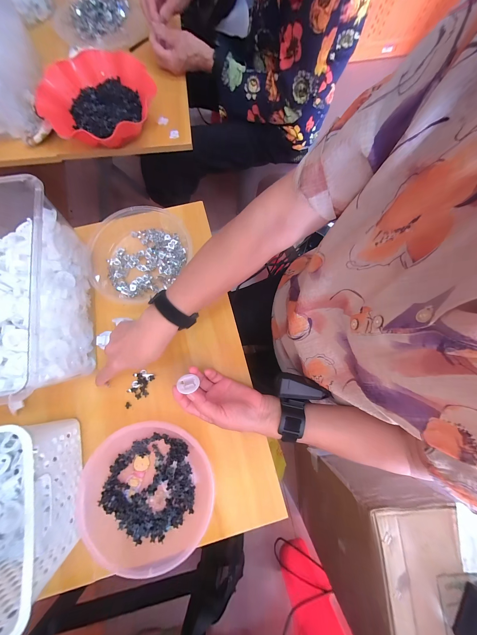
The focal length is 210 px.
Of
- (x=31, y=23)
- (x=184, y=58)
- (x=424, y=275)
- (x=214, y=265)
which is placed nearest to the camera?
(x=424, y=275)

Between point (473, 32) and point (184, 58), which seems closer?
point (473, 32)

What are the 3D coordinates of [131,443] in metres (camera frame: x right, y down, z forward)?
(-0.174, 0.206, 0.348)

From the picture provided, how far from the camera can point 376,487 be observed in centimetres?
42.2

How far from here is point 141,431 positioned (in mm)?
334

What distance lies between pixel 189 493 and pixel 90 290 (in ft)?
1.27

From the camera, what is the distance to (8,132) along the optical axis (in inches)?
18.15

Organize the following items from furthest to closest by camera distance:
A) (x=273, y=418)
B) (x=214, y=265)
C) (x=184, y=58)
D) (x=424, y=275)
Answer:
(x=184, y=58)
(x=273, y=418)
(x=214, y=265)
(x=424, y=275)

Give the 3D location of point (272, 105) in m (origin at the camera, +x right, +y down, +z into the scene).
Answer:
(0.083, -0.522, 0.525)

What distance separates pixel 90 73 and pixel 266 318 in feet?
2.20

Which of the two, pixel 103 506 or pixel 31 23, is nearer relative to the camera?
pixel 103 506

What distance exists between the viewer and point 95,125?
1.476ft

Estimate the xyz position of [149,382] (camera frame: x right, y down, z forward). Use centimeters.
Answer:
(-15.6, 11.4, 37.2)

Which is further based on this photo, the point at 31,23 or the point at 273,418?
the point at 31,23

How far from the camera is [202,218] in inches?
17.29

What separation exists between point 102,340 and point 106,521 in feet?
0.89

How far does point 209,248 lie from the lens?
0.27m

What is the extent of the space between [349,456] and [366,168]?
1.143ft

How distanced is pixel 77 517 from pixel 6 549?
110mm

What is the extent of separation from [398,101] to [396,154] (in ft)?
0.12

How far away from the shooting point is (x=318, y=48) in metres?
0.43

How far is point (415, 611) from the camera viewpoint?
32.2 centimetres

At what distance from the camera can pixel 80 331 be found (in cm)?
34.7
